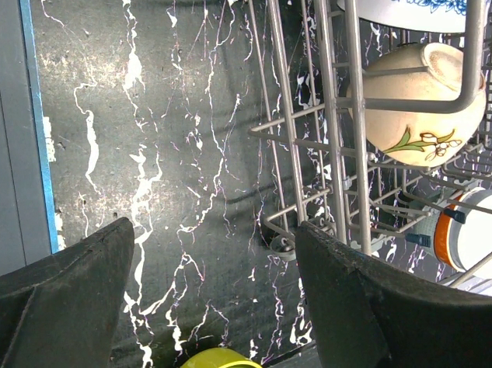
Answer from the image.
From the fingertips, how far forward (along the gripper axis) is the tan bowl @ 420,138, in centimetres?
Estimated 12 centimetres.
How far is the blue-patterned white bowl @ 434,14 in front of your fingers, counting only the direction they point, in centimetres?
Around 16 centimetres to go.
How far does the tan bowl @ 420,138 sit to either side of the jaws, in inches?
Just about 7 inches right.
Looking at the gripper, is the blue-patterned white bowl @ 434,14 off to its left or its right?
Right, judging by the image.
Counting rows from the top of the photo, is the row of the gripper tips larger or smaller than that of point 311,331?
The row number is smaller for the gripper tips.
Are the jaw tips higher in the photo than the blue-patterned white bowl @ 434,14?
No.
